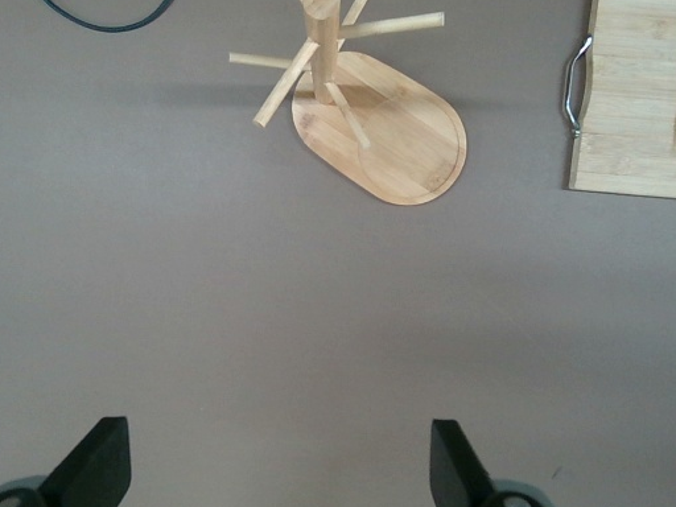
Give me the depth of pixel (x=50, y=139). Measure in millimeters. Leave out the unit.
610

Check: pixel (x=499, y=357) nearer than 1500 mm to camera?
Yes.

camera to pixel (x=641, y=110) distance pls
Measure in millimeters. Leave out the unit.
610

Camera-to-pixel (x=140, y=235) range? Measure in millimeters. Leave out the unit.
624

